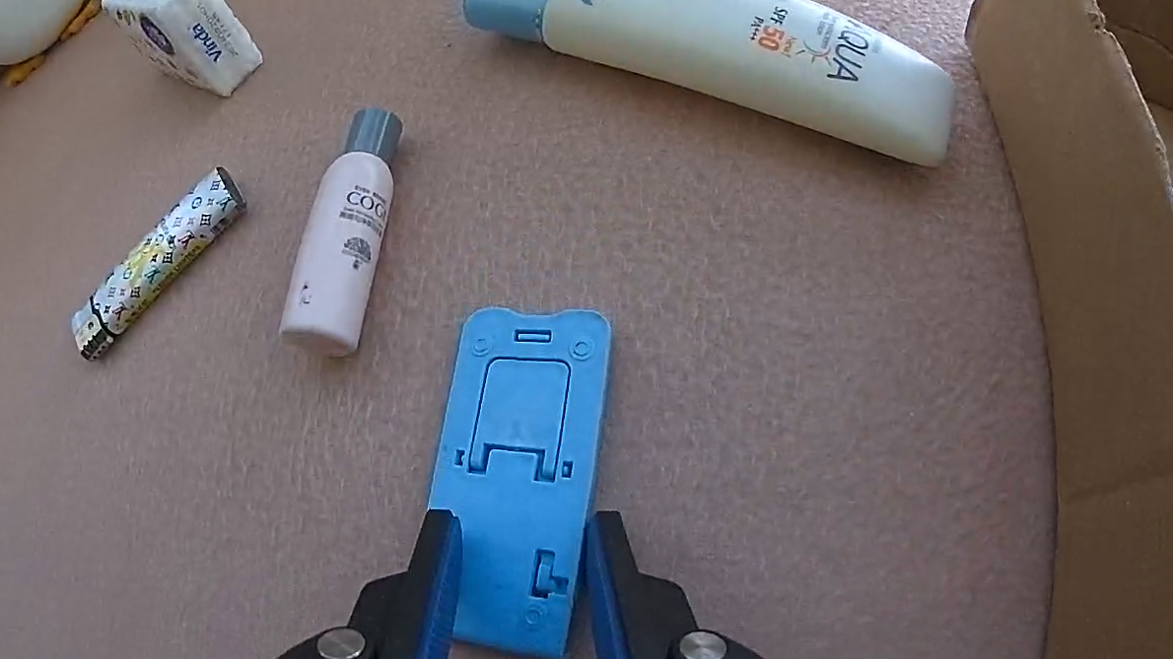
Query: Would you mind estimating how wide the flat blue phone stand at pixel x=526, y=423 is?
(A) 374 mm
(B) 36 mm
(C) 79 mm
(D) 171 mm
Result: B
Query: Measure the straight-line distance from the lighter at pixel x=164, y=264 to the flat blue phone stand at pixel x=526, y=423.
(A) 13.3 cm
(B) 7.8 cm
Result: A
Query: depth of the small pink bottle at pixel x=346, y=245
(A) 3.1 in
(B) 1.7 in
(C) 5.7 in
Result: C
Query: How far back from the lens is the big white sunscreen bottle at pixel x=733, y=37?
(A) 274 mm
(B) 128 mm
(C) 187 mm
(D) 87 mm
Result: B
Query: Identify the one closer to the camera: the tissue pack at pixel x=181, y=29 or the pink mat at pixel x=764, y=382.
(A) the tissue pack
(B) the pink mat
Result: B
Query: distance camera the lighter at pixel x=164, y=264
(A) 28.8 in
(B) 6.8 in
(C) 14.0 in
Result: B
